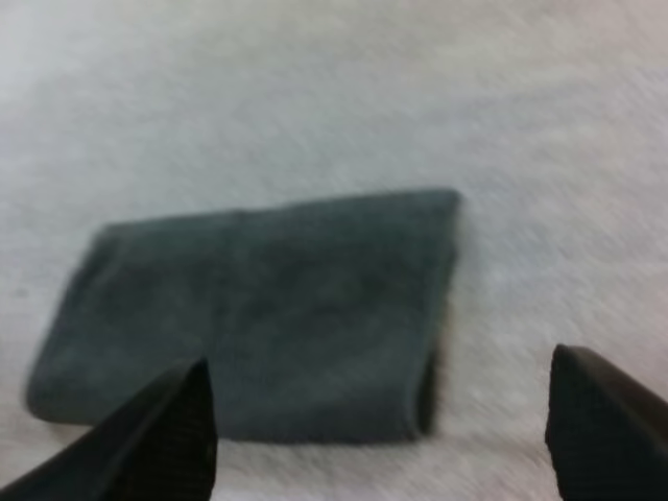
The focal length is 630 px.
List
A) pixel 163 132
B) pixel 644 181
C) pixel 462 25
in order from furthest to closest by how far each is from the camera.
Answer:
pixel 163 132 > pixel 462 25 > pixel 644 181

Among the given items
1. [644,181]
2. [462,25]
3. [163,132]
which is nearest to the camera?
[644,181]

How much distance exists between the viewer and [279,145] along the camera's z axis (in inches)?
17.58

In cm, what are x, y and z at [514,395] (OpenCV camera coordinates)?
(8.4, 6.6, 31.1)

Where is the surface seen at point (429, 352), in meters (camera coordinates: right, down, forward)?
(0.047, 0.049, 0.338)

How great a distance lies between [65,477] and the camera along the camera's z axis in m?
0.077

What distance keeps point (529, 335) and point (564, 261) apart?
0.138 feet

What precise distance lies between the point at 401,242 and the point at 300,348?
0.281 feet

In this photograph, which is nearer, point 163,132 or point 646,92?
point 646,92

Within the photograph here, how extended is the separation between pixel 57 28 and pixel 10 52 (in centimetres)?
6.8

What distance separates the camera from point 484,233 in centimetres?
35.0

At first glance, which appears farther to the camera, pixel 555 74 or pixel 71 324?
pixel 71 324

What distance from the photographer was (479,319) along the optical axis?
33.3 centimetres

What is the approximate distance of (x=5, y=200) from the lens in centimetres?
57.0

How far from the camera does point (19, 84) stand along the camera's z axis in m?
0.639

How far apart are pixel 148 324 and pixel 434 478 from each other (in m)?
0.225

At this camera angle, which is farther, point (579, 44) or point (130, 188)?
point (130, 188)

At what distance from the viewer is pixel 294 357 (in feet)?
1.218

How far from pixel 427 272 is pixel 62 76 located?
1.447 ft

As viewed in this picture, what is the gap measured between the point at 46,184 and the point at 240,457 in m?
0.325

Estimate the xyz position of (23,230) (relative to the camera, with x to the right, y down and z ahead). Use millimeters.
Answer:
(-269, -25, 542)

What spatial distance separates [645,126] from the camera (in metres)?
0.332

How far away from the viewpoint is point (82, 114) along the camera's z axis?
1.867 ft
